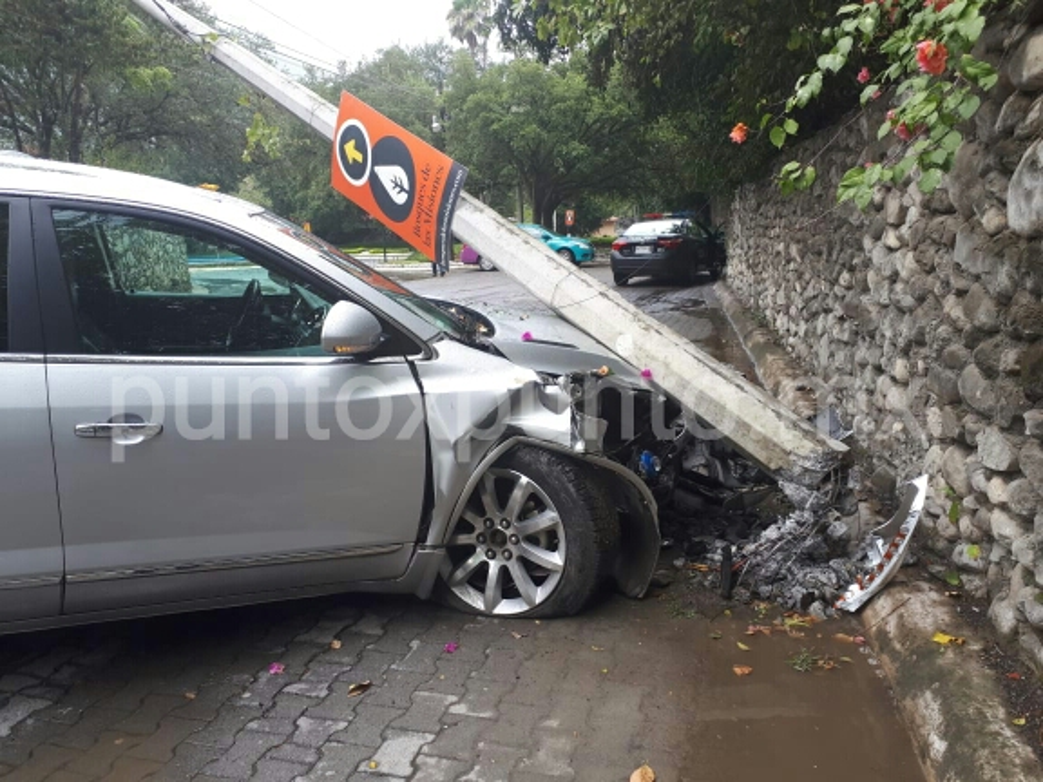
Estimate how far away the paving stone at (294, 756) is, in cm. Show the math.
Opposite edges: (269, 752), (318, 758)
Physical span ≈ 16.1 cm
Apparent span = √((318 − 269)² + (758 − 752)²) = 49 px
Focal length ≈ 810 px
Depth = focal length × physical span ÷ apparent span = 810 × 16.1 ÷ 49 = 266.1 cm
